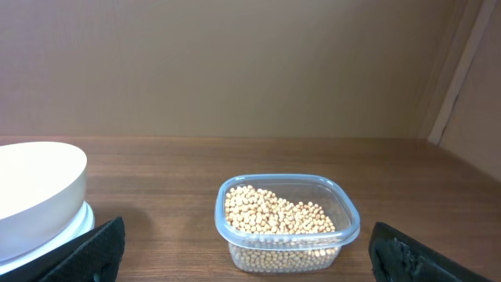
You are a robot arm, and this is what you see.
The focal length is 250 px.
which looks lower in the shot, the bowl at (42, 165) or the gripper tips the gripper tips
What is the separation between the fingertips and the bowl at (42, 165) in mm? 369 millimeters
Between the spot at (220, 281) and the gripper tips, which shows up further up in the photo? the gripper tips
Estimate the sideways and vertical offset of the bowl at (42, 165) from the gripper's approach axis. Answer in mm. 279 millimeters to the left; 100 millimeters down
